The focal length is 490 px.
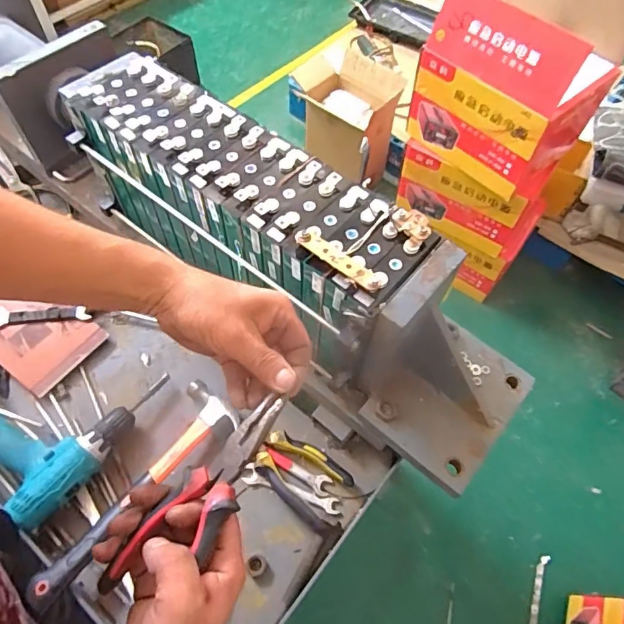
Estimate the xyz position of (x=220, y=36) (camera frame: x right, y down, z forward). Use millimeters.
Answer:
(-439, -1319, 2346)

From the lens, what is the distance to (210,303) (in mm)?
381

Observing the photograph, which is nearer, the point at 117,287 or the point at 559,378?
the point at 117,287

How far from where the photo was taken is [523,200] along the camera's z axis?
124.8cm

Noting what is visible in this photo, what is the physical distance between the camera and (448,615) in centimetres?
118.4

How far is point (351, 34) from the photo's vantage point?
2.21 meters

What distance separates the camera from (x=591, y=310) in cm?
160.5

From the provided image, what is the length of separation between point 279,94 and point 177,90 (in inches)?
58.50

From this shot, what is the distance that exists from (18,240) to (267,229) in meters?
0.26

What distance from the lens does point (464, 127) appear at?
1.20 meters

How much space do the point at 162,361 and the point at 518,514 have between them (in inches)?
41.95

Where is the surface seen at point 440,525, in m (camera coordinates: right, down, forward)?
(0.348, 0.580, 1.315)

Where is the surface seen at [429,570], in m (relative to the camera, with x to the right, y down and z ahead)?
(0.301, 0.662, 1.244)

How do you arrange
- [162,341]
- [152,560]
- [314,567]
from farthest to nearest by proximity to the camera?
[162,341] → [314,567] → [152,560]

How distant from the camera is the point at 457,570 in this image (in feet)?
4.03

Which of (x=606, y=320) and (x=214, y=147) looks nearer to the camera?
(x=214, y=147)

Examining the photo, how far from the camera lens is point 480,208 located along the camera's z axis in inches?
53.15

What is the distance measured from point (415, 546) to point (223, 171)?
1127mm

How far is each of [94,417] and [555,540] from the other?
1.19 meters

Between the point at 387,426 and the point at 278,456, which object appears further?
the point at 278,456

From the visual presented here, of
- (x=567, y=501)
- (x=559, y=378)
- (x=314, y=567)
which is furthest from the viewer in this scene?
(x=559, y=378)

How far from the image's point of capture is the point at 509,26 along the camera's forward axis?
39.81 inches

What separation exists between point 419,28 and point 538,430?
176.8 cm
